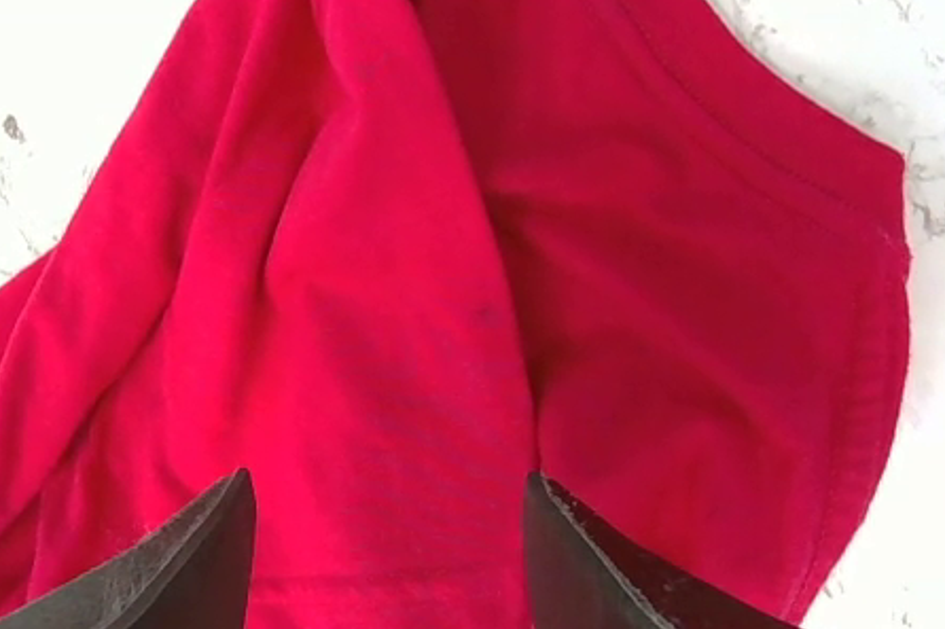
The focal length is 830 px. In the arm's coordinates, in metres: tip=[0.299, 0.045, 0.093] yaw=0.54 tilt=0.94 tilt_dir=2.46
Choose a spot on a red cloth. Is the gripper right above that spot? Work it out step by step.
Red cloth: at (454, 214)
Where the gripper would land: (497, 462)
Offset right in the picture ≈ -0.008 m
Offset up in the picture ≈ 0.061 m
Picture right, in the arm's axes = (cos(yaw), sin(yaw)) = (cos(0.54), sin(0.54)) = (0.858, 0.514)
Picture up, in the arm's axes = (-sin(yaw), cos(yaw)) = (-0.514, 0.858)
Move = offset right · picture right + offset up · picture up = -0.008 · (0.858, 0.514) + 0.061 · (-0.514, 0.858) = (-0.038, 0.048) m
Target = tip + move = (0.299, 0.045) + (-0.038, 0.048) = (0.261, 0.093) m
Length of the move = √((-0.038)² + 0.048²) = 0.061 m
Lined up (within 0.02 m)? 0.061 ≥ 0.02, so no
